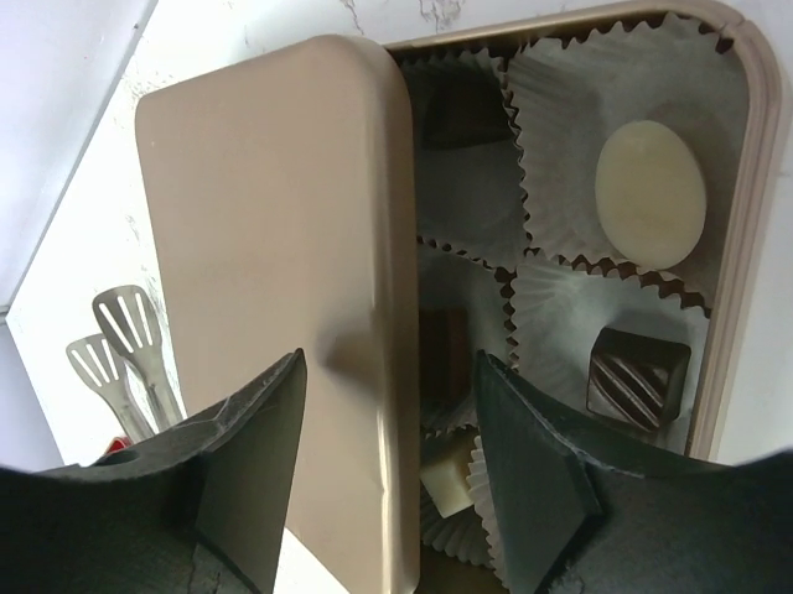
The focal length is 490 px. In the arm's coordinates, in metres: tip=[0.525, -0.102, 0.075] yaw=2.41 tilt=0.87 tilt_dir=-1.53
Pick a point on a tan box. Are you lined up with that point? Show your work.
Tan box: at (731, 248)
Going straight down, the gripper lands at: (388, 365)
Offset right in the picture ≈ 0.079 m
Offset up in the picture ≈ 0.040 m
Picture right, in the arm's axes = (cos(yaw), sin(yaw)) = (cos(2.41), sin(2.41)) = (-0.744, 0.668)
Picture up, in the arm's axes = (-sin(yaw), cos(yaw)) = (-0.668, -0.744)
Move = offset right * picture right + offset up * picture up = 0.079 * (-0.744, 0.668) + 0.040 * (-0.668, -0.744) = (-0.085, 0.023) m
Goal = tip + move = (0.525, -0.102) + (-0.085, 0.023) = (0.440, -0.079) m
Length of the move = sqrt((-0.085)^2 + 0.023^2) = 0.088 m
Lined up (within 0.02 m)? 0.088 >= 0.02, so no
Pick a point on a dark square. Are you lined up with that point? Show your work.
Dark square: at (442, 350)
Going straight down, the gripper lands at: (388, 365)
Offset right in the picture ≈ -0.007 m (as if seen from straight overhead; perspective puts the point's pixel right of the landing spot)
Offset up in the picture ≈ -0.010 m (as if seen from straight overhead; perspective puts the point's pixel above the landing spot)
Picture right, in the arm's axes = (cos(yaw), sin(yaw)) = (cos(2.41), sin(2.41)) = (-0.744, 0.668)
Picture up, in the arm's axes = (-sin(yaw), cos(yaw)) = (-0.668, -0.744)
Move = offset right * picture right + offset up * picture up = -0.007 * (-0.744, 0.668) + (-0.010) * (-0.668, -0.744) = (0.012, 0.003) m
Goal = tip + move = (0.525, -0.102) + (0.012, 0.003) = (0.537, -0.099) m
Length of the move = sqrt(0.012^2 + 0.003^2) = 0.012 m
Lined up (within 0.02 m)? 0.012 < 0.02, so yes
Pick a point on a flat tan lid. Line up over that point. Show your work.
Flat tan lid: at (274, 248)
Going straight down, the gripper lands at: (388, 365)
Offset right in the picture ≈ -0.041 m
Offset up in the picture ≈ 0.033 m
Picture right, in the arm's axes = (cos(yaw), sin(yaw)) = (cos(2.41), sin(2.41)) = (-0.744, 0.668)
Picture up, in the arm's axes = (-sin(yaw), cos(yaw)) = (-0.668, -0.744)
Move = offset right * picture right + offset up * picture up = -0.041 * (-0.744, 0.668) + 0.033 * (-0.668, -0.744) = (0.008, -0.052) m
Goal = tip + move = (0.525, -0.102) + (0.008, -0.052) = (0.533, -0.154) m
Length of the move = sqrt(0.008^2 + (-0.052)^2) = 0.053 m
Lined up before moving (within 0.02 m)? 0.053 >= 0.02, so no
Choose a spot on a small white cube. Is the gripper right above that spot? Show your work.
Small white cube: at (446, 475)
Going straight down, the gripper lands at: (388, 365)
Offset right in the picture ≈ 0.004 m
Offset up in the picture ≈ -0.055 m
Picture right, in the arm's axes = (cos(yaw), sin(yaw)) = (cos(2.41), sin(2.41)) = (-0.744, 0.668)
Picture up, in the arm's axes = (-sin(yaw), cos(yaw)) = (-0.668, -0.744)
Move = offset right * picture right + offset up * picture up = 0.004 * (-0.744, 0.668) + (-0.055) * (-0.668, -0.744) = (0.034, 0.044) m
Goal = tip + move = (0.525, -0.102) + (0.034, 0.044) = (0.559, -0.058) m
Length of the move = sqrt(0.034^2 + 0.044^2) = 0.056 m
Lined up (within 0.02 m)? 0.056 >= 0.02, so no
